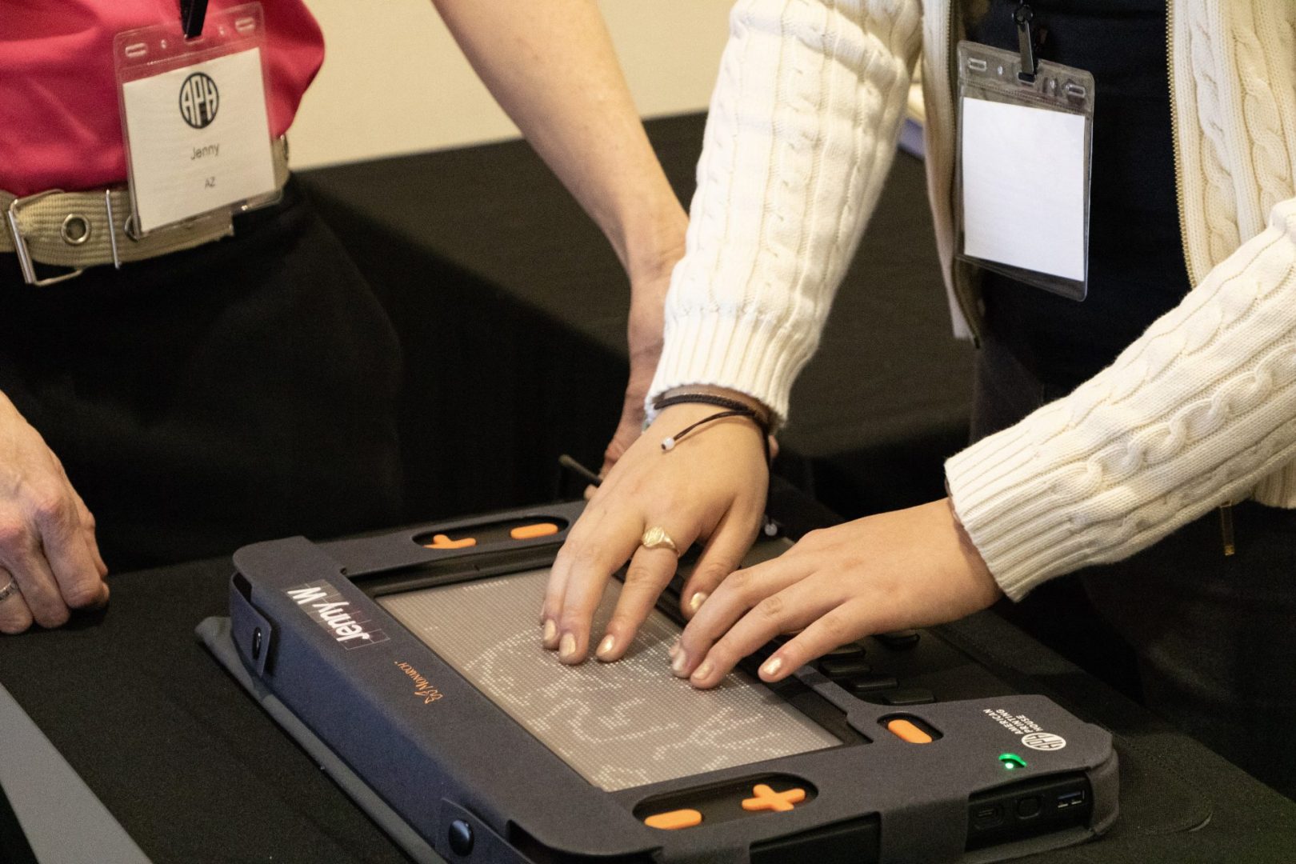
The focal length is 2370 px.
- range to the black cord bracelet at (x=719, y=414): 1275 millimeters.
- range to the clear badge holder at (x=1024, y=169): 1274 millimeters.
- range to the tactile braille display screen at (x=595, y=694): 1111 millimeters.
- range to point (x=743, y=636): 1132 millimeters.
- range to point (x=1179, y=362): 1126 millimeters.
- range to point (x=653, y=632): 1182 millimeters.
